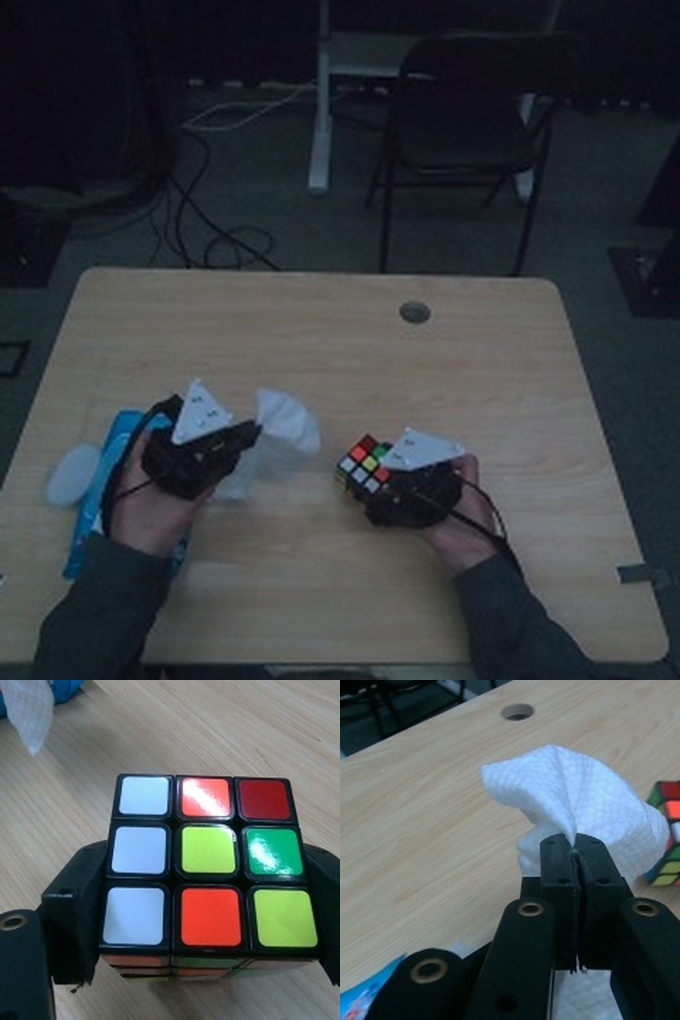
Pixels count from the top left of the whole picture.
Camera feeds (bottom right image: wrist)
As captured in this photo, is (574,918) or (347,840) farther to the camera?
(347,840)

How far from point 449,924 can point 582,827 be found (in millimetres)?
168

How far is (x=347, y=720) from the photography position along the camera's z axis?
1748 millimetres

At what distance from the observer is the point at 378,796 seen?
0.37 meters

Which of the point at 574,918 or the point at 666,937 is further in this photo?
the point at 574,918

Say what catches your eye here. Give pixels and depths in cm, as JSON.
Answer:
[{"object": "tissue", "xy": [580, 796], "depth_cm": 14.2}]

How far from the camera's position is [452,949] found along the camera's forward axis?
9.71 inches

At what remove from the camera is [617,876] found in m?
0.08

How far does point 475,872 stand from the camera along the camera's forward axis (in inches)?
11.38

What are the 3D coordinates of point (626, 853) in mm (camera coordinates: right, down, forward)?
(53, 2, 135)

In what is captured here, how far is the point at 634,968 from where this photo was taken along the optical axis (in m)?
0.07

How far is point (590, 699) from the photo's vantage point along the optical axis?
45.5 centimetres

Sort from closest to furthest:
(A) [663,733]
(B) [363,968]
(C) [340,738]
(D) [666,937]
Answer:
(D) [666,937], (B) [363,968], (A) [663,733], (C) [340,738]

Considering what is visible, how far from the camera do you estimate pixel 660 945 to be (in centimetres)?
5.8

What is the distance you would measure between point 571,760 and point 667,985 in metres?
0.12

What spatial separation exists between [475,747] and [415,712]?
1514mm

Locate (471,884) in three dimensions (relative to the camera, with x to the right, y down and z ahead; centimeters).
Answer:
(-3.4, 3.1, 28.2)

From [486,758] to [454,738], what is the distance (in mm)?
70
